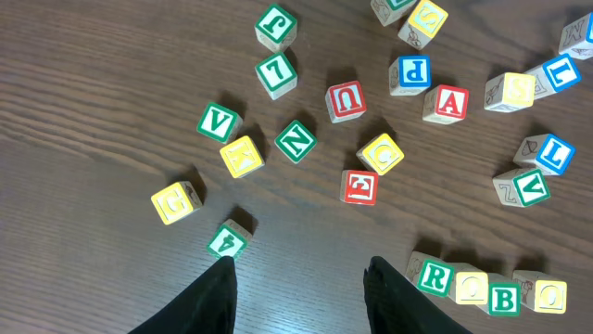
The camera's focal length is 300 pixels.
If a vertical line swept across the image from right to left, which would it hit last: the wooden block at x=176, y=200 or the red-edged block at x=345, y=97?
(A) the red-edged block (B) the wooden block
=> B
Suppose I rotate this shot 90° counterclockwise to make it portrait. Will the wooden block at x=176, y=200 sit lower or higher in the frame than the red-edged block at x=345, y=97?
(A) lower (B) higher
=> A
